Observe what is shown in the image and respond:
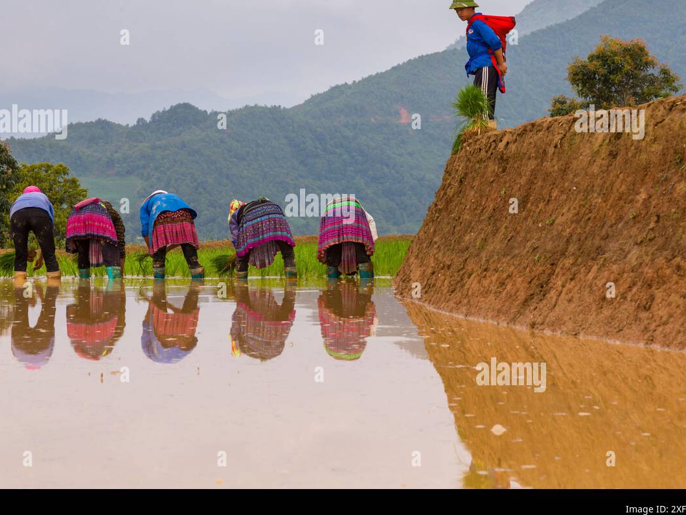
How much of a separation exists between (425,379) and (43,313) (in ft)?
21.2

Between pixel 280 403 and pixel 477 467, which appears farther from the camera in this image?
pixel 280 403

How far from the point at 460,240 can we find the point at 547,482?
27.5 feet

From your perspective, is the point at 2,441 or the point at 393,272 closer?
the point at 2,441

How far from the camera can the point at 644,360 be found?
23.4ft

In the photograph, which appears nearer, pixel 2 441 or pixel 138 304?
pixel 2 441

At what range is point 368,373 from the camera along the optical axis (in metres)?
6.89

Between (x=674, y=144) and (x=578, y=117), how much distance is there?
1690 millimetres

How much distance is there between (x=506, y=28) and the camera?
14.1m

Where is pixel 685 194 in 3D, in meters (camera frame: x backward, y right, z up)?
(-8.63, 3.16, 0.58)

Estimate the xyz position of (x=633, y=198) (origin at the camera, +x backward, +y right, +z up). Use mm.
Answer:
(-9235, 2875, 587)

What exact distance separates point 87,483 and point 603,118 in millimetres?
7620

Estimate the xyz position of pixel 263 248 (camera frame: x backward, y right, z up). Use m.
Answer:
(-17.28, -1.49, 0.16)

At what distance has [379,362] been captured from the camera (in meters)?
7.43

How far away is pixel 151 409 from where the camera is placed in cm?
564

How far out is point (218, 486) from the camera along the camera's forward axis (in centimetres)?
407

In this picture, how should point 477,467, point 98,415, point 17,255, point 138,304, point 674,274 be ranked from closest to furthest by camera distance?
point 477,467 < point 98,415 < point 674,274 < point 138,304 < point 17,255

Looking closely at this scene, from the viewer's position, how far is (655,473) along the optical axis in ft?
14.1

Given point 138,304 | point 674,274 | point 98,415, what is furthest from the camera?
point 138,304

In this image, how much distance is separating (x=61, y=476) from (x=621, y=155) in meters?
7.20

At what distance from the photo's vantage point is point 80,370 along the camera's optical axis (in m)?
7.07

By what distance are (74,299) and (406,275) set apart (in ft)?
16.3

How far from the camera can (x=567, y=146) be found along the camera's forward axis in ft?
35.2
